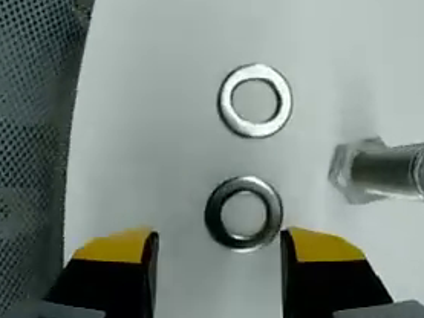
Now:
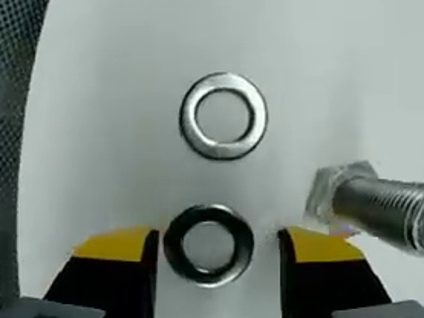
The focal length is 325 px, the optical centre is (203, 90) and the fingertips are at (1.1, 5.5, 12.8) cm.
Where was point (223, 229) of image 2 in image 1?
[256, 198]
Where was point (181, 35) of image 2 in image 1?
[215, 33]
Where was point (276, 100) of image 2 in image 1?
[300, 86]
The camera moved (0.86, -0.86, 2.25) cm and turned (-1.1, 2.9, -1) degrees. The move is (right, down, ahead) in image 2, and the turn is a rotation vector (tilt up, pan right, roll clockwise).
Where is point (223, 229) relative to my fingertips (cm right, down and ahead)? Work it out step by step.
In image 1: (256, 198)
Lens distortion: too large to triangulate
Depth: about 12.7 cm
Right of the camera: about 0.8 cm
Down from the camera: about 5.8 cm
Offset = (right, down, depth) - fingertips = (0.8, 5.8, 12.7) - (1.1, 5.5, 12.8) = (-0.3, 0.3, -0.1) cm
If I closed now, would that point be between the fingertips? yes
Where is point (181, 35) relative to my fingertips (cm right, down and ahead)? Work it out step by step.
In image 1: (215, 33)
Lens distortion: small
Corrected for the turn = (215, 33) rotated by (1.1, -2.9, 1) degrees = (200, 27)
Parallax in x = 200 - 181 = 19 px
Pixels from centre = 200 - 203 = -3 px
Depth = (focal length * move right - pixels from centre * move ahead) / parallax = (325 * 0.86 - (-3) * 2.25) / 19 = (279.5 - (-6.75)) / 19 = 286.25 / 19 = 15.1 cm
Right of the camera = (x - centre x) * depth / focal length = (181 - 203) * 15.1 / 325 = -1.0 cm
Down from the camera = (y - centre y) * depth / focal length = (35 - 90) * 15.1 / 325 = -2.6 cm
Offset = (right, down, depth) - fingertips = (-1.0, -2.6, 15.1) - (1.1, 5.5, 12.8) = (-2.1, -8.1, 2.3) cm
If I closed now, would that point be between the fingertips? no
